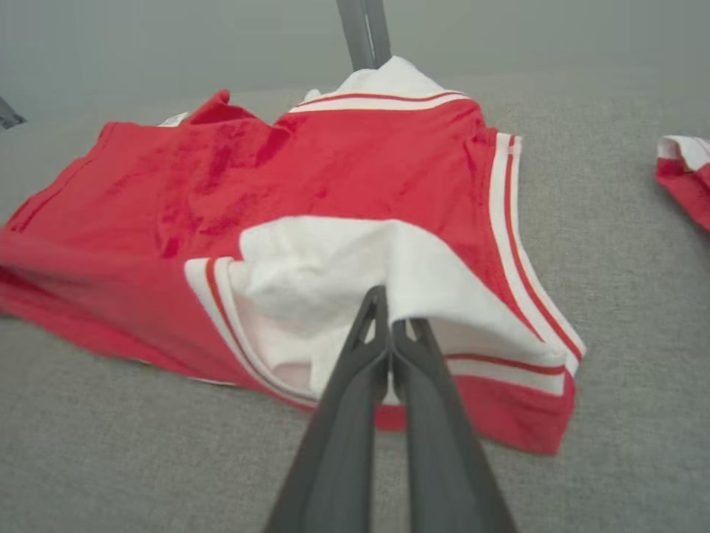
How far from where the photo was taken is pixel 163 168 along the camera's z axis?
29.7 cm

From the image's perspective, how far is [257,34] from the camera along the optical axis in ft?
2.12

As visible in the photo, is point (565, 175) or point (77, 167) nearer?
point (565, 175)

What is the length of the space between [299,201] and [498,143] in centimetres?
13.8

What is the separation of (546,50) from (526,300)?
55.0cm

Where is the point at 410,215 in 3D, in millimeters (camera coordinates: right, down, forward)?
(34, -31, 220)

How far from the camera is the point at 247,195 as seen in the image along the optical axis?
254 mm

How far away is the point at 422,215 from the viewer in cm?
21.9

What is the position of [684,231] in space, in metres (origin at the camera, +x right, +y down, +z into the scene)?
(0.179, -0.019, 0.183)

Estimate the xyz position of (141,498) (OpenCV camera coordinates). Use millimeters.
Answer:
(-101, 110, 174)

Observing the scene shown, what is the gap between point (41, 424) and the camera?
20.9cm

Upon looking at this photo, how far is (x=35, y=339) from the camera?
243 mm

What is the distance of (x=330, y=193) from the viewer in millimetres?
252

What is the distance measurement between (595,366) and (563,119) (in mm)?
191

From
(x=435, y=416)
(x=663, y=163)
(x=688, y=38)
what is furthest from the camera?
(x=688, y=38)

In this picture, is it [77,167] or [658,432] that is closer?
[658,432]

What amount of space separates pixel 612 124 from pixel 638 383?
19.0 cm

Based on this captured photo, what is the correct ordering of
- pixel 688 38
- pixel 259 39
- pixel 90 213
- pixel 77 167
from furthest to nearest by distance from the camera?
1. pixel 259 39
2. pixel 688 38
3. pixel 77 167
4. pixel 90 213

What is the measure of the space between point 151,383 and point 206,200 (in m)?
0.12

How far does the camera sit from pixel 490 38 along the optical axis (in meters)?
0.56

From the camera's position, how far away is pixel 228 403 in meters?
0.19

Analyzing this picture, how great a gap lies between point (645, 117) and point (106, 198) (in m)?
0.42

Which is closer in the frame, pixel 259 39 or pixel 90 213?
pixel 90 213
